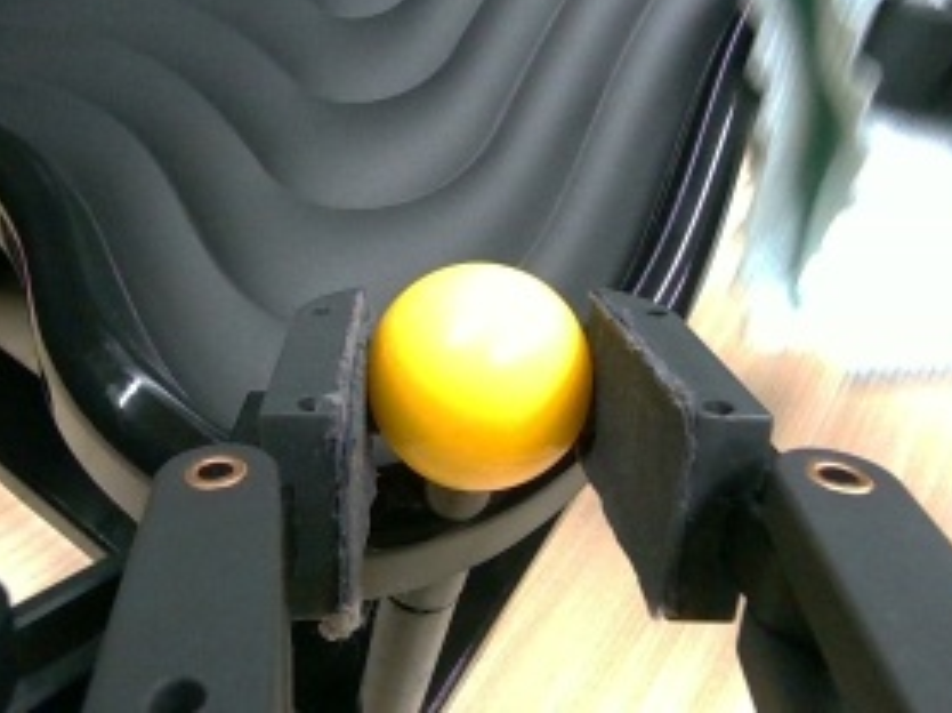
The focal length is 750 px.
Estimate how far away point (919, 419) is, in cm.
30.6
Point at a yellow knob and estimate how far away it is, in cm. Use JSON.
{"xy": [477, 375], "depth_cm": 9.0}
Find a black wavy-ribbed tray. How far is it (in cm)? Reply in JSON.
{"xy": [255, 59], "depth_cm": 18.2}
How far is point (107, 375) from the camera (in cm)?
10.7
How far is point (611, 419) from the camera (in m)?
0.092
